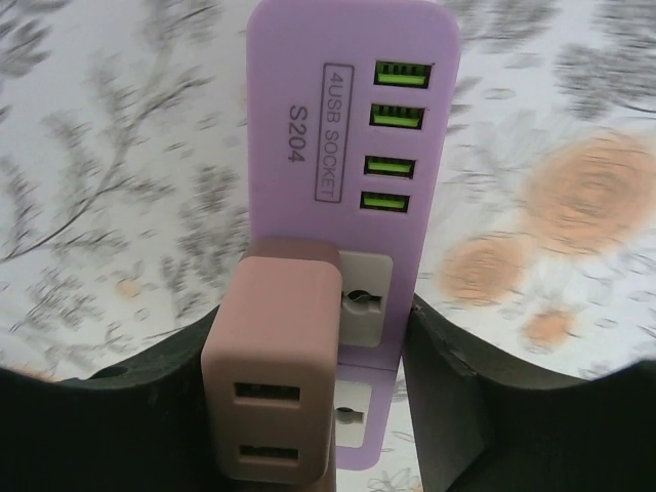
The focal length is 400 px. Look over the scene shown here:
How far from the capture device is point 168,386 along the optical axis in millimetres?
66

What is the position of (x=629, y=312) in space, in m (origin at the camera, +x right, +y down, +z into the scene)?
(0.115, 0.025, 0.149)

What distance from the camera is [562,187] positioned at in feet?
0.43

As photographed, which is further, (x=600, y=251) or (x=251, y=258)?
(x=600, y=251)

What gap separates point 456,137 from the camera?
0.414 feet

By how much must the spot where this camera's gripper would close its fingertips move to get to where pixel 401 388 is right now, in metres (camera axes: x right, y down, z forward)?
(0.033, 0.044, 0.028)

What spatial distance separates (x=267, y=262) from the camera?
10.0cm

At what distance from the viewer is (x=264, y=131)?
9.9 centimetres

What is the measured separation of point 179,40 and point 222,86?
1.8 cm

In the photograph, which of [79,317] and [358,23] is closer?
[358,23]

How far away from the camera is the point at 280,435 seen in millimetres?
86

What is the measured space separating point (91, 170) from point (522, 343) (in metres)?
0.18

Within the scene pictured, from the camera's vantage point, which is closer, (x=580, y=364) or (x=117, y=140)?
(x=117, y=140)

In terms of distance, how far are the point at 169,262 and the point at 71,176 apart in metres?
0.05

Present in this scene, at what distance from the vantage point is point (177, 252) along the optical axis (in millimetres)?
155

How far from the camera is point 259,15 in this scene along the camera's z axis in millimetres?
88

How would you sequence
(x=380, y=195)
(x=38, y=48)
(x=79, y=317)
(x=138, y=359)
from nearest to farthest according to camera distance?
(x=138, y=359) → (x=380, y=195) → (x=38, y=48) → (x=79, y=317)

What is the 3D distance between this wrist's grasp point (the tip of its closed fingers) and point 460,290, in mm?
51

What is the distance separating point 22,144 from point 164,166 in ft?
0.17

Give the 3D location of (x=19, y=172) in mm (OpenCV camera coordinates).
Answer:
(-112, -27, 146)

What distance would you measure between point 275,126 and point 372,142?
0.079ft

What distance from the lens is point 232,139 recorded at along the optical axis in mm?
133

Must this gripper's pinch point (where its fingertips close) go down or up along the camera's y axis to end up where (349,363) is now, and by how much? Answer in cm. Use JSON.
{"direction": "down", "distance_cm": 1.9}

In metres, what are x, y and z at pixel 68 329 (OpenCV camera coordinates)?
(-0.115, 0.037, 0.179)

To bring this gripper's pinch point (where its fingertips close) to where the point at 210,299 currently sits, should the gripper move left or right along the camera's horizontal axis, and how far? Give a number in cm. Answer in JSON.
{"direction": "left", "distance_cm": 4.8}

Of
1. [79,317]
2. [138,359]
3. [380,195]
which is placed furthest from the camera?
[79,317]

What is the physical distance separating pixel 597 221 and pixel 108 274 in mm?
184
